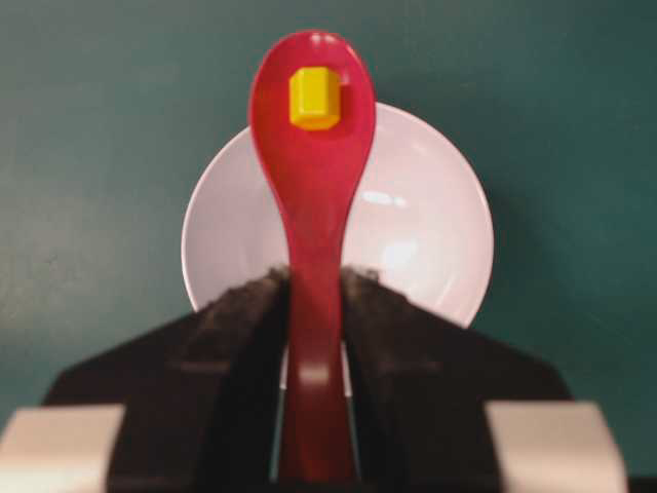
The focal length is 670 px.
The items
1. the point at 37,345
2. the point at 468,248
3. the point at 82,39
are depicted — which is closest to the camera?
the point at 468,248

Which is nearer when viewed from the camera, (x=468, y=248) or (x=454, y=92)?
(x=468, y=248)

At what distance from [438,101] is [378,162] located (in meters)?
0.07

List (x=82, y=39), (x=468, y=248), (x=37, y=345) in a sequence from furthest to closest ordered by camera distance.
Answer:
(x=82, y=39)
(x=37, y=345)
(x=468, y=248)

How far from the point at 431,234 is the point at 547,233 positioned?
0.07 metres

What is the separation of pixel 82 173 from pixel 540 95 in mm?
286

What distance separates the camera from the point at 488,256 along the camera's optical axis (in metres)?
0.32

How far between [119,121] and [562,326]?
0.970 ft

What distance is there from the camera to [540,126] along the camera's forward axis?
1.303 ft

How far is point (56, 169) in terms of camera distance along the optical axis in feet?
1.38

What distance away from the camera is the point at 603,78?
0.40 m

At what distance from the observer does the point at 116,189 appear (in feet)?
1.36

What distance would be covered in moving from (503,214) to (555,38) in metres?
0.12

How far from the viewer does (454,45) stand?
16.39 inches

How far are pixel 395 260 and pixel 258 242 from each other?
0.08m

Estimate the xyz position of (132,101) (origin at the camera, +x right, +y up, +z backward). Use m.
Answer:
(-0.123, 0.100, -0.429)

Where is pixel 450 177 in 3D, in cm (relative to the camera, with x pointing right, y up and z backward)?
(6.4, 4.0, -33.8)

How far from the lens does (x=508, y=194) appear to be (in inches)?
15.29

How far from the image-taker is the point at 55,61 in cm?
44.2

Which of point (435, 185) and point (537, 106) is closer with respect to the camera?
point (435, 185)

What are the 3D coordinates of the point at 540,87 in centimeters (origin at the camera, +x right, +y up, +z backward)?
(13.1, 10.2, -40.3)

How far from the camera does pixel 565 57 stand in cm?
40.7
